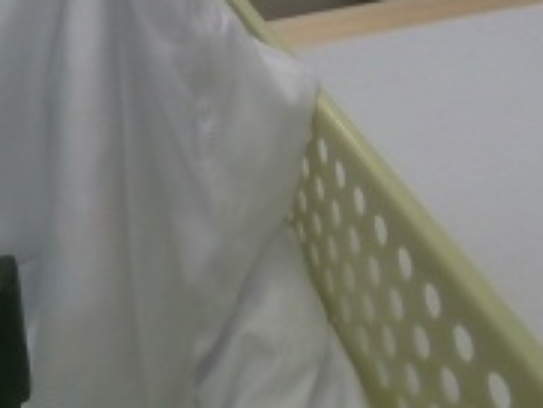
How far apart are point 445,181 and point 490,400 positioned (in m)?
0.192

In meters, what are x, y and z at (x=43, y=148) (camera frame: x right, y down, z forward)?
(-0.055, -0.013, 0.154)

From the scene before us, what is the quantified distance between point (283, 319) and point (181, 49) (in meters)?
0.093

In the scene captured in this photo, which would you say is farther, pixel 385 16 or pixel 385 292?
pixel 385 16

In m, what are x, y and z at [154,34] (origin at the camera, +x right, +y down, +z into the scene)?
(-0.032, -0.046, 0.180)

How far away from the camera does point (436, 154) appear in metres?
0.342

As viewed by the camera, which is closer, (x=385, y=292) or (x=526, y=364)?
(x=526, y=364)

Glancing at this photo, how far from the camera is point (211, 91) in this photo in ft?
0.635

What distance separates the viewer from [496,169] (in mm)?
331

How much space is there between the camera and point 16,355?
8.7cm

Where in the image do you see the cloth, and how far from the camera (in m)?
[118,256], 0.150 m

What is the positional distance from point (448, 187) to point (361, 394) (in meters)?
0.142

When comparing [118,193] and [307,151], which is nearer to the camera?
[118,193]

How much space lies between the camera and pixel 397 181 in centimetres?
18.0

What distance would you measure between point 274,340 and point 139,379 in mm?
68

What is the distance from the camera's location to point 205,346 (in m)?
0.199

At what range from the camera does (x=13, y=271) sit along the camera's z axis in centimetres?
8.8

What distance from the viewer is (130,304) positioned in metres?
0.152
